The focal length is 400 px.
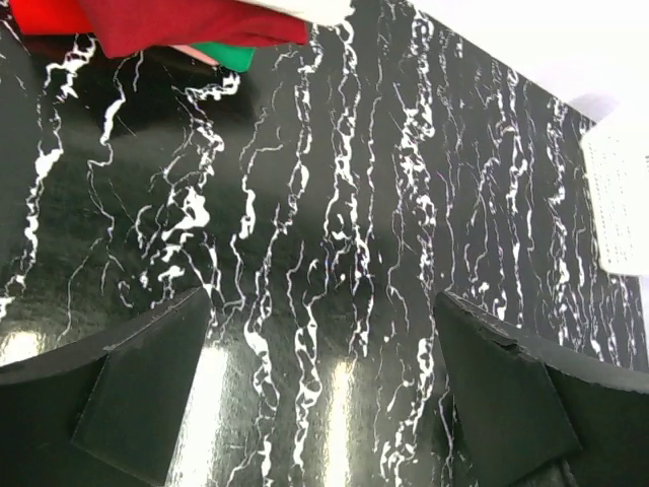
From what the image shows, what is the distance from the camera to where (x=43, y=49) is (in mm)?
341

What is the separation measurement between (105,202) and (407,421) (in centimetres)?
38.9

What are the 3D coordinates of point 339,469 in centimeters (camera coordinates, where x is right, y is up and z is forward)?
(1.3, -22.7, 40.2)

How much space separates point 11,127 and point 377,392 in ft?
1.398

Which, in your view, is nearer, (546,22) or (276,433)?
(276,433)

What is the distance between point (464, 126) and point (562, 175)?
0.828 ft

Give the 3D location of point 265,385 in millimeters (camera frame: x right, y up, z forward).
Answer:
(-59, -133, 381)

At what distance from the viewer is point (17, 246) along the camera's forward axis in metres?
0.306

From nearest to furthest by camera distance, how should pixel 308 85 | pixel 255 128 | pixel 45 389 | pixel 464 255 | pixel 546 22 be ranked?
1. pixel 45 389
2. pixel 255 128
3. pixel 308 85
4. pixel 464 255
5. pixel 546 22

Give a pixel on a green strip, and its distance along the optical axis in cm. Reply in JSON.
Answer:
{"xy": [228, 56], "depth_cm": 38.7}

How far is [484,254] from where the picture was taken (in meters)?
0.572

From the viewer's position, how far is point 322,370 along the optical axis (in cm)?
41.4

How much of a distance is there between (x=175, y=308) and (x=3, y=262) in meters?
0.273

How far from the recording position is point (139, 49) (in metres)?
0.304

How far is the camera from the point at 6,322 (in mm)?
294

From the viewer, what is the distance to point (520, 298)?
59.4 cm

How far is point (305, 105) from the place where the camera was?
1.533 ft

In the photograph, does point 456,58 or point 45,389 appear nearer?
point 45,389
